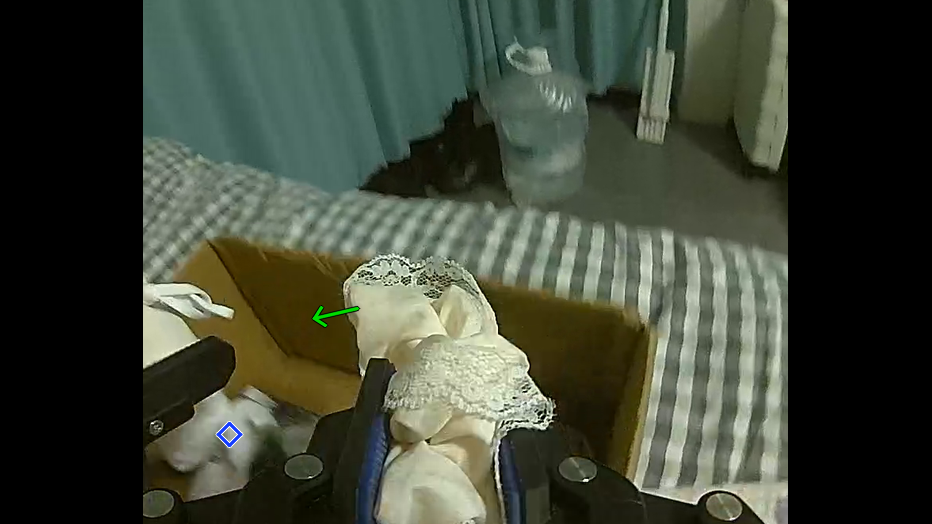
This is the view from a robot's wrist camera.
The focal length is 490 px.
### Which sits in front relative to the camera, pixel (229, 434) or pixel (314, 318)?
Going with pixel (229, 434).

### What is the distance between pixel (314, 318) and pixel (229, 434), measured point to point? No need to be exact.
Just about 8 centimetres.

